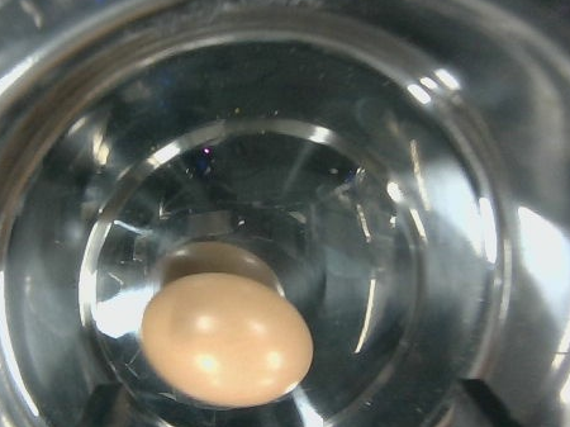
| the egg observed depth | 7 inches |
